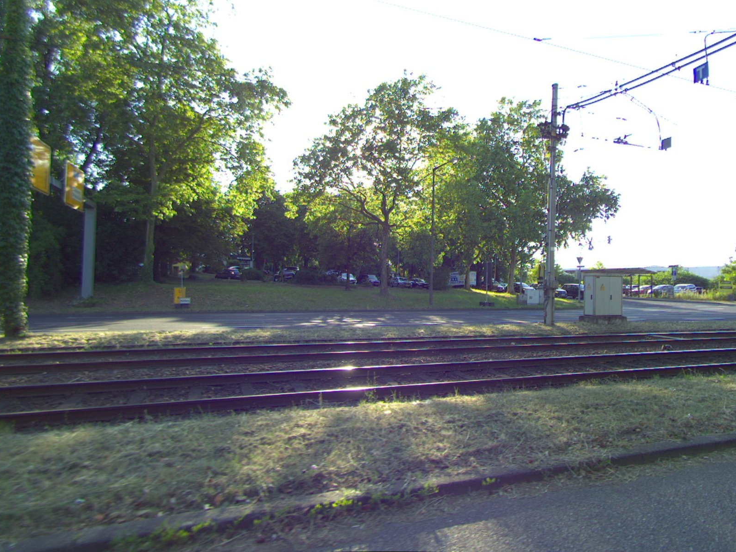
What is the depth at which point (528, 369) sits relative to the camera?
8104mm

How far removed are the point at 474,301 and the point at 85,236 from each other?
85.5ft

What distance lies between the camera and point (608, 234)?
44043 mm

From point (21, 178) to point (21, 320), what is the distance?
3051 millimetres

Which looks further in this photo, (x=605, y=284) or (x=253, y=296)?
(x=253, y=296)

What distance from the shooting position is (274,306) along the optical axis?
2790cm

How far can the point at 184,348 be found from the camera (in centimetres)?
990

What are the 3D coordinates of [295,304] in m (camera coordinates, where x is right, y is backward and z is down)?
(-4.67, -29.39, 1.76)

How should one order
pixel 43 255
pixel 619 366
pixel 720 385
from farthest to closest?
pixel 43 255
pixel 619 366
pixel 720 385

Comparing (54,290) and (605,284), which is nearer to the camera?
(605,284)

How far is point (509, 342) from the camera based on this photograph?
1204 centimetres

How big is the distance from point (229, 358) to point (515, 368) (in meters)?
5.38

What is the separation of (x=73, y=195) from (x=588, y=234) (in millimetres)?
41369

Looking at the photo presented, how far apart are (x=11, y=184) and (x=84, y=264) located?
1851cm

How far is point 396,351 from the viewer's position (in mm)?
9783

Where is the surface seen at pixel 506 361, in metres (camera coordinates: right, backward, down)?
(2.65, -8.53, 1.58)

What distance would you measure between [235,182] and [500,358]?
83.5 feet

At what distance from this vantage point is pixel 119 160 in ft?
121

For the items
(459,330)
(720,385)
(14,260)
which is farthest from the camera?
(459,330)

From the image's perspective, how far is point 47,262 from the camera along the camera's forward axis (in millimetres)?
27412

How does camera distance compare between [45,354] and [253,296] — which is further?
[253,296]

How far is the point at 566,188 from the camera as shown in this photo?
4726 centimetres

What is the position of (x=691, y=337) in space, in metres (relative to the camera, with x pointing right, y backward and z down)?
(9.45, -12.83, 1.72)
